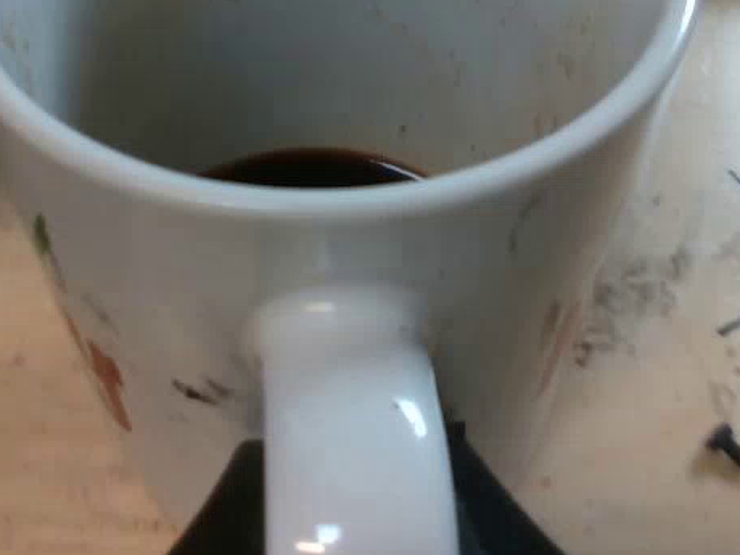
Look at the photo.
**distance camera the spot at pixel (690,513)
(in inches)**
7.0 in

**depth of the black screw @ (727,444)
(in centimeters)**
18.2 cm

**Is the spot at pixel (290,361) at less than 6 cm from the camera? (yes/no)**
No

